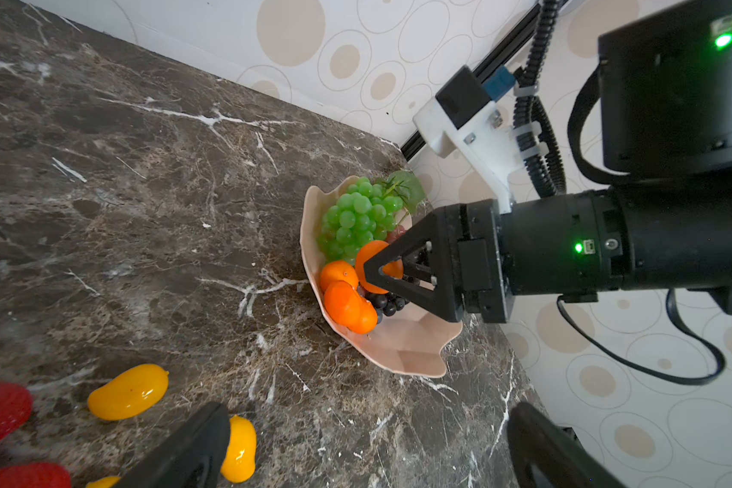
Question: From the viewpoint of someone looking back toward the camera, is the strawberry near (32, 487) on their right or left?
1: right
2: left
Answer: 1

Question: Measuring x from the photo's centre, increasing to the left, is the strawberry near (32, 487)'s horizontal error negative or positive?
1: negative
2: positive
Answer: 2

